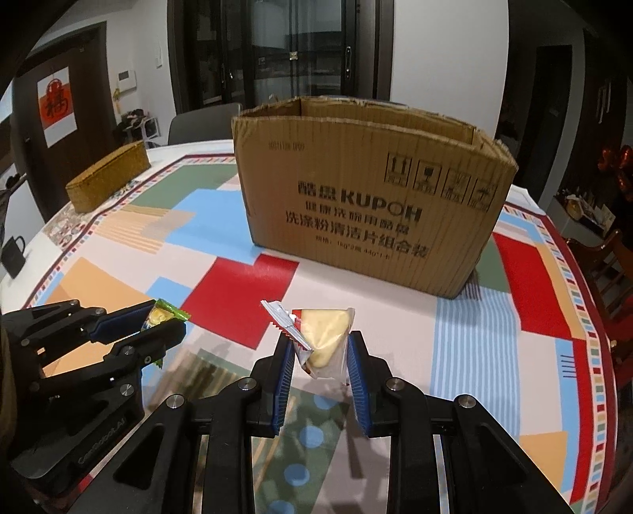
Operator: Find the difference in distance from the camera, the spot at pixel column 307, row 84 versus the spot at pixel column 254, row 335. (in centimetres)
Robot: Approx. 95.7cm.
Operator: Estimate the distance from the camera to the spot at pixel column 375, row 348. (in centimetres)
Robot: Approx. 19.4cm.
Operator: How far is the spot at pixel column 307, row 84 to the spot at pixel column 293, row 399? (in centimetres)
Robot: Approx. 159.1cm.
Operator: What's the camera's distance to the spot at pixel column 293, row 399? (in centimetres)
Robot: Approx. 16.4cm.
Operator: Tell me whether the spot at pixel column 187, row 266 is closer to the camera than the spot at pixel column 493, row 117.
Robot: Yes.
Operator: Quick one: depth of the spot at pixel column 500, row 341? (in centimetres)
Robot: Approx. 18.8cm.
